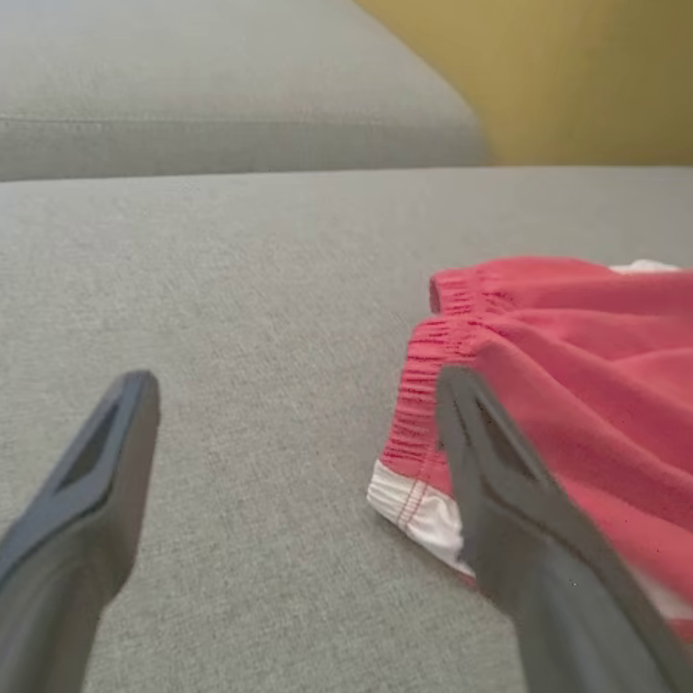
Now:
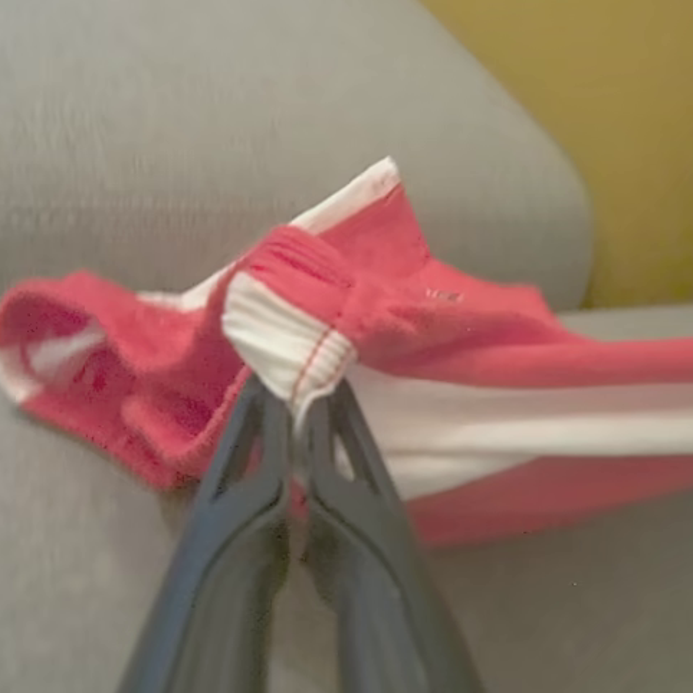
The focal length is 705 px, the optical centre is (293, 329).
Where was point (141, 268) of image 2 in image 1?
[144, 155]
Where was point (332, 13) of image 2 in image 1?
[276, 8]
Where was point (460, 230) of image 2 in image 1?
[365, 133]
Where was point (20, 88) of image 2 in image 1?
[63, 56]
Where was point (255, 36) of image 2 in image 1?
[216, 22]
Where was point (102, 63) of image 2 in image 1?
[113, 41]
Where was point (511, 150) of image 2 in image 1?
[404, 83]
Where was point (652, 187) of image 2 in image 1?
[524, 106]
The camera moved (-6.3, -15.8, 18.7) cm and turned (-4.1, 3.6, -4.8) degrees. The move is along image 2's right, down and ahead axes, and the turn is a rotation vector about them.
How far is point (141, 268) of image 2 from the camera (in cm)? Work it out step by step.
Match in image 1: (144, 155)
Lens distortion: small
Without the rotation = (144, 155) rotated by (4.1, -3.6, 4.8) degrees = (111, 83)
Parallax in y = 83 - 268 = -185 px
Pixels from centre = 83 - 329 = -246 px
Depth = (focal length × move down - pixels from centre × move ahead) / parallax = (705 × (-15.8) - (-246) × 18.7) / (-185) = (-11139 - (-4600.2)) / (-185) = -6538.8 / (-185) = 35.3 cm
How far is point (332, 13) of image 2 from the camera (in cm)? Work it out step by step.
Match in image 1: (276, 8)
Lens distortion: small
Without the rotation = (276, 8) rotated by (4.1, -3.6, 4.8) degrees = (260, -58)
Parallax in x = 260 - 332 = -72 px
Pixels from centre = 260 - 293 = -33 px
Depth = (focal length × move right - pixels from centre × move ahead) / parallax = (705 × (-6.3) - (-33) × 18.7) / (-72) = (-4441.5 - (-617.1)) / (-72) = -3824.4 / (-72) = 53.1 cm
